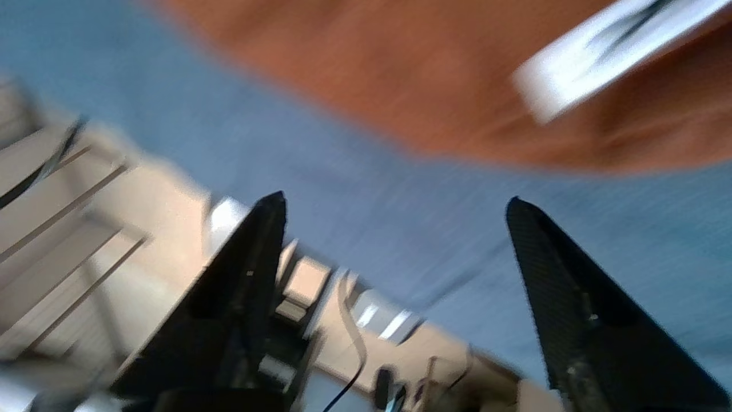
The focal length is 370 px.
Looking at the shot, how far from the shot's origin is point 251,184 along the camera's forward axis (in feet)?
0.649

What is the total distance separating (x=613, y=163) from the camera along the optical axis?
0.120 m

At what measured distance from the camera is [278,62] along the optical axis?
0.132 metres

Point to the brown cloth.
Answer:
(429, 74)

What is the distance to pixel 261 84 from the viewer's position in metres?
0.147

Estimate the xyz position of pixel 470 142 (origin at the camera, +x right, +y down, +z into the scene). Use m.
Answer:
(0.038, -0.024, 0.137)

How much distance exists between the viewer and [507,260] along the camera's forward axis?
0.583 ft

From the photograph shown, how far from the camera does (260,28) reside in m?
0.122

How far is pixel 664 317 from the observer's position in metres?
0.163

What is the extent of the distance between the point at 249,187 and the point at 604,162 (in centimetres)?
16.5

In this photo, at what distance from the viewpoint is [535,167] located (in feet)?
0.446

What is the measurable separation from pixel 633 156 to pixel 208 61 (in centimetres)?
15.7

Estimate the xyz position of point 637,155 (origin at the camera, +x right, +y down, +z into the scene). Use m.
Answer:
(0.085, -0.017, 0.116)
